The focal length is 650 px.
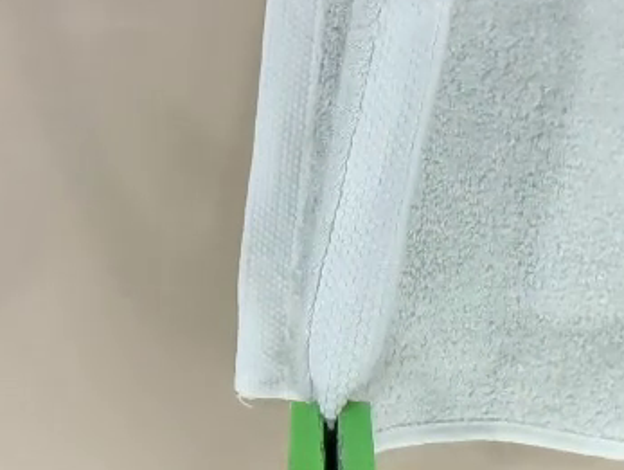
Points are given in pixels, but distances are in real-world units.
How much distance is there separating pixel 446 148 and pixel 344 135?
3.2 cm

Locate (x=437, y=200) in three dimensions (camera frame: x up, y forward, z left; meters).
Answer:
(0.011, 0.202, -0.039)

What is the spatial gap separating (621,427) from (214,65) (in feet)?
0.643

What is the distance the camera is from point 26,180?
0.223 m

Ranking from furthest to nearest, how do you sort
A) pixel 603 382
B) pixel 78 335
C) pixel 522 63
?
pixel 78 335 > pixel 603 382 > pixel 522 63

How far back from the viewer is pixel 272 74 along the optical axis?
0.204m

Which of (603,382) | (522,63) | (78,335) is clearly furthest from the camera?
(78,335)

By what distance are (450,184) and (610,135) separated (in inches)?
2.21

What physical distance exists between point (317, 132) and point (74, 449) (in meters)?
0.160

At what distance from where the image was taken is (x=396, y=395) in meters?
0.215

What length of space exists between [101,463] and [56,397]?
0.033 m

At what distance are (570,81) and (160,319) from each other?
0.530 feet

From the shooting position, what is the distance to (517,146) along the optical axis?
19.8 centimetres

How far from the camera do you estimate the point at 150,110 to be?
0.701 ft

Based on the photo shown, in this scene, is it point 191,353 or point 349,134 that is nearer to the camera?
point 349,134

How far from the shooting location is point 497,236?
204 mm

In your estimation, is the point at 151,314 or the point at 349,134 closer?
the point at 349,134

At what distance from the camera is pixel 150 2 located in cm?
20.6

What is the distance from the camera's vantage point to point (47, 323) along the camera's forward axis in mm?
234

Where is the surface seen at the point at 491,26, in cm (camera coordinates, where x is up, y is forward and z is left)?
(6.5, 19.0, -5.5)

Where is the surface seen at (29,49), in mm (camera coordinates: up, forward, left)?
(67, 213, 101)

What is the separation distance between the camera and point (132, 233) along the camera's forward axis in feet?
0.733

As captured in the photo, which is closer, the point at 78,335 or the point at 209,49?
the point at 209,49
